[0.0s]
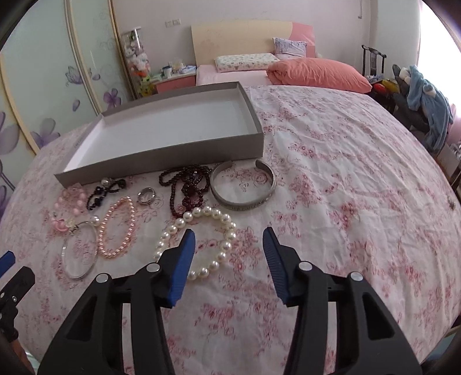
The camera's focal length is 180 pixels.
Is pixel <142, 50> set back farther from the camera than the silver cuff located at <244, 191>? Yes.
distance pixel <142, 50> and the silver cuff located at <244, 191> 2.15 m.
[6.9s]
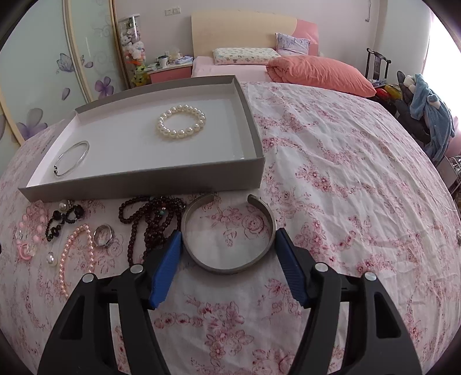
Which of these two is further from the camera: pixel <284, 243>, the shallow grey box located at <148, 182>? The shallow grey box located at <148, 182>.
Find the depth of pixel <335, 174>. 0.16 m.
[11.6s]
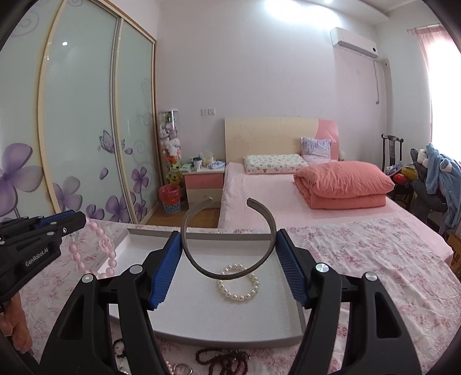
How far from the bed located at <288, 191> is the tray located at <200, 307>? 1.25 m.
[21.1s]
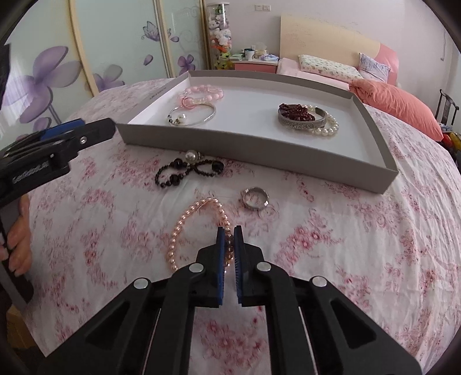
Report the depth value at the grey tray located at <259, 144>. 0.15 m.
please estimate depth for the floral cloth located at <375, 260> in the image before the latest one 0.24 m.
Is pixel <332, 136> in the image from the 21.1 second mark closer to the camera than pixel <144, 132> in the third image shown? Yes.
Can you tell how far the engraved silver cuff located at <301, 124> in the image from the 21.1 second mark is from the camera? 0.19 m.
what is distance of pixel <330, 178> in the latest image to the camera 0.15 m.
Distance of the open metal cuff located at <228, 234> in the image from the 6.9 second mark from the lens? 0.12 m.
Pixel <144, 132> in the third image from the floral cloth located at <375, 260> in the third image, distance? 2.13 m.
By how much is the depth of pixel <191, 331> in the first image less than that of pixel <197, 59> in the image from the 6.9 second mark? 1.39 m.
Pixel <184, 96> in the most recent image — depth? 0.27 m.
